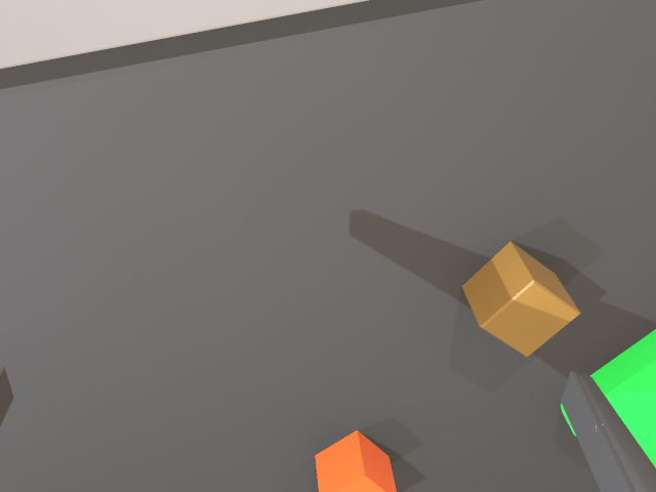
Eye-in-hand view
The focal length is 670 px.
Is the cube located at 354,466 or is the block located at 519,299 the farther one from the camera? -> I'd go with the cube.
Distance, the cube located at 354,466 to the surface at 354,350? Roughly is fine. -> My estimate is 2 in.
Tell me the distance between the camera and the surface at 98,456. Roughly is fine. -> 13 in.
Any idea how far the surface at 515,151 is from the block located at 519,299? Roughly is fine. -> About 2 in apart.
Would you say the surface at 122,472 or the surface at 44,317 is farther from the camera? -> I'd go with the surface at 122,472.
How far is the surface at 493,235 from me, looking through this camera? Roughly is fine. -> The surface at 493,235 sits about 11 in away.
